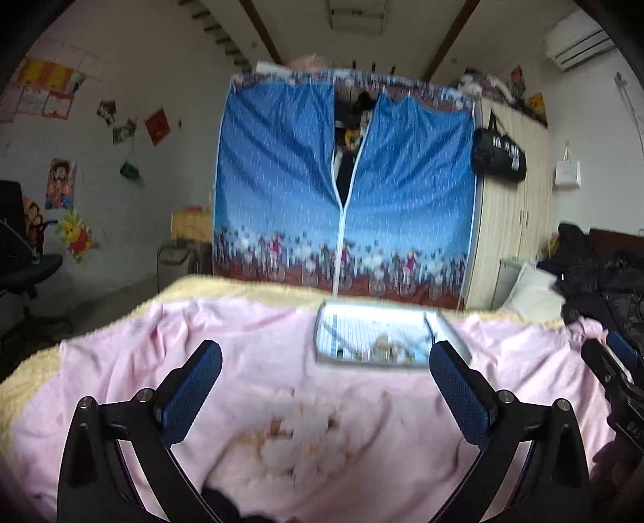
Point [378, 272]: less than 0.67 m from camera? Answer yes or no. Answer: No.
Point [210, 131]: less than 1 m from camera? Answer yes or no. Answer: No.
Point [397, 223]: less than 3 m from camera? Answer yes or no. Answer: Yes.
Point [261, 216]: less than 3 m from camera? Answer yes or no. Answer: Yes.
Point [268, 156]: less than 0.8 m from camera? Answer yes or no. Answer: No.
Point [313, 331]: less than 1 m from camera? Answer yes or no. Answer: Yes.
